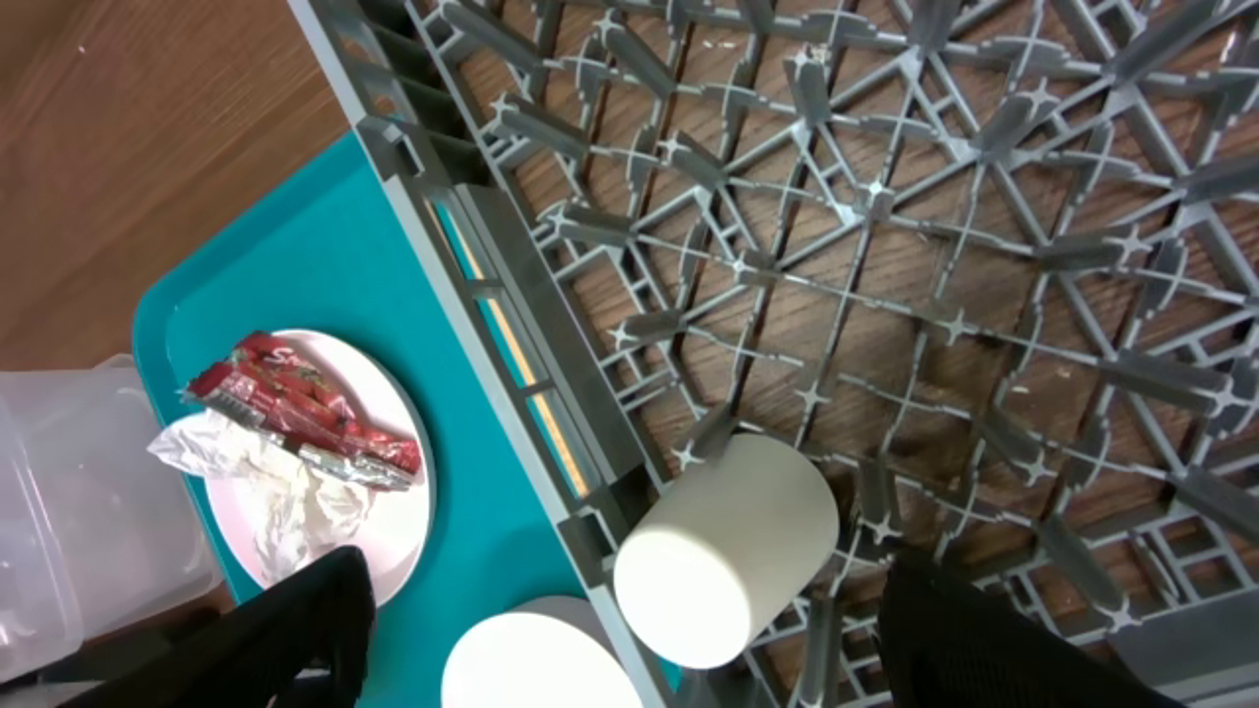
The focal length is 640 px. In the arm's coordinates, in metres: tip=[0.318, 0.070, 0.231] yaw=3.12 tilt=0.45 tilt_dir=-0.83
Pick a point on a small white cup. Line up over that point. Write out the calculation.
Small white cup: pixel (728, 551)
Spot straight below the gripper: (775, 373)
Error right in the picture ≈ -0.005 m
Error up in the picture ≈ -0.050 m
Picture right, in the arm's axes = (cos(yaw), sin(yaw)) = (cos(3.12), sin(3.12)) = (-1.000, 0.022)
Picture up, in the arm's axes = (-sin(yaw), cos(yaw)) = (-0.022, -1.000)
Move = error right × picture right + error up × picture up = -0.005 × (-1.000, 0.022) + (-0.050) × (-0.022, -1.000) = (0.006, 0.050) m
New position = tip + move = (0.318, 0.070) + (0.006, 0.050) = (0.324, 0.120) m
Distance to move = √(0.006² + 0.050²) = 0.050 m
Lined up to begin with (within 0.02 m)? 0.050 ≥ 0.02, so no
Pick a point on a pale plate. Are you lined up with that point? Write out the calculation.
Pale plate: pixel (374, 522)
Spot straight below the gripper: (775, 373)
Error right in the picture ≈ -0.248 m
Error up in the picture ≈ -0.110 m
Picture right, in the arm's axes = (cos(yaw), sin(yaw)) = (cos(3.12), sin(3.12)) = (-1.000, 0.022)
Picture up, in the arm's axes = (-sin(yaw), cos(yaw)) = (-0.022, -1.000)
Move = error right × picture right + error up × picture up = -0.248 × (-1.000, 0.022) + (-0.110) × (-0.022, -1.000) = (0.250, 0.105) m
New position = tip + move = (0.318, 0.070) + (0.250, 0.105) = (0.568, 0.175) m
Distance to move = √(0.250² + 0.105²) = 0.271 m
Lined up (within 0.02 m)? 0.271 ≥ 0.02, so no
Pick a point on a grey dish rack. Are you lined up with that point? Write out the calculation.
Grey dish rack: pixel (945, 217)
Spot straight below the gripper: (775, 373)
Error right in the picture ≈ 0.071 m
Error up in the picture ≈ 0.074 m
Picture right, in the arm's axes = (cos(yaw), sin(yaw)) = (cos(3.12), sin(3.12)) = (-1.000, 0.022)
Picture up, in the arm's axes = (-sin(yaw), cos(yaw)) = (-0.022, -1.000)
Move = error right × picture right + error up × picture up = 0.071 × (-1.000, 0.022) + 0.074 × (-0.022, -1.000) = (-0.073, -0.072) m
New position = tip + move = (0.318, 0.070) + (-0.073, -0.072) = (0.245, -0.002) m
Distance to move = √((-0.073)² + (-0.072)²) = 0.103 m
Lined up (within 0.02 m)? 0.103 ≥ 0.02, so no
